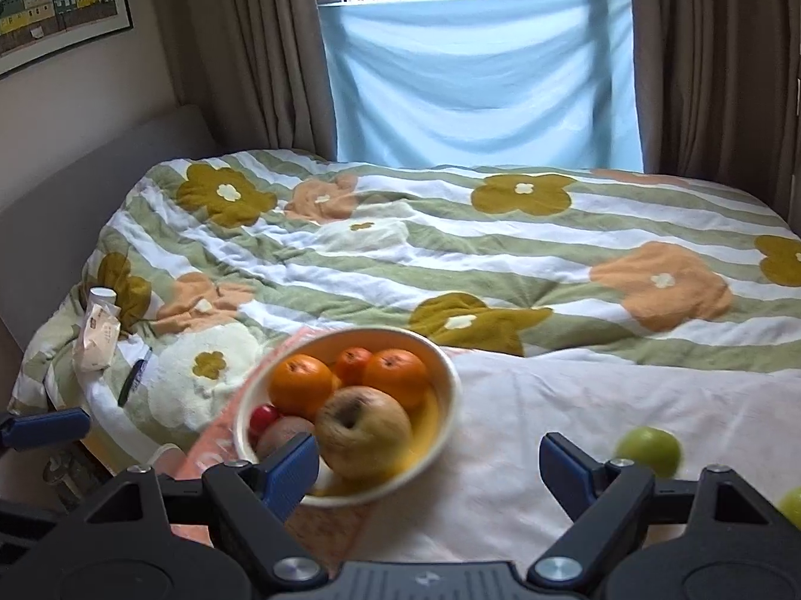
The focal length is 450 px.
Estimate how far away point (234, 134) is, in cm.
149.7
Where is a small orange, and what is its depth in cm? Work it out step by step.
Location: (301, 380)
Edge pixels: (280, 412), (317, 360)
Apparent span = √((317 - 280)² + (412 - 360)²) = 64 px
Real span ≈ 5.7 cm
Distance = focal length × real span / apparent span = 450 × 5.7 / 64 = 40.1 cm
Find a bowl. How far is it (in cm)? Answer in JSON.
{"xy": [375, 337], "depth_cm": 43.8}
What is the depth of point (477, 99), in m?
1.400
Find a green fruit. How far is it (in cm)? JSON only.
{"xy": [654, 448], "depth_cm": 27.8}
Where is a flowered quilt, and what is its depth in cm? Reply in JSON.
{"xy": [218, 257], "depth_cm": 106.4}
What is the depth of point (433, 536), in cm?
30.1
